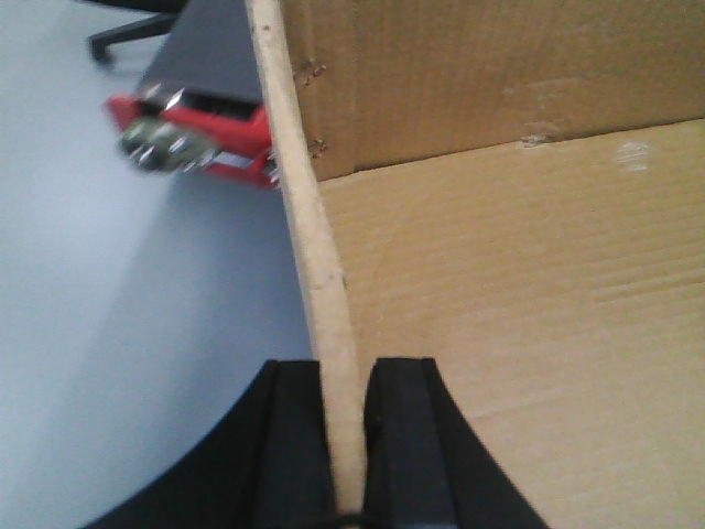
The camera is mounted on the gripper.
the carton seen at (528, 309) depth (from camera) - 29.5 cm
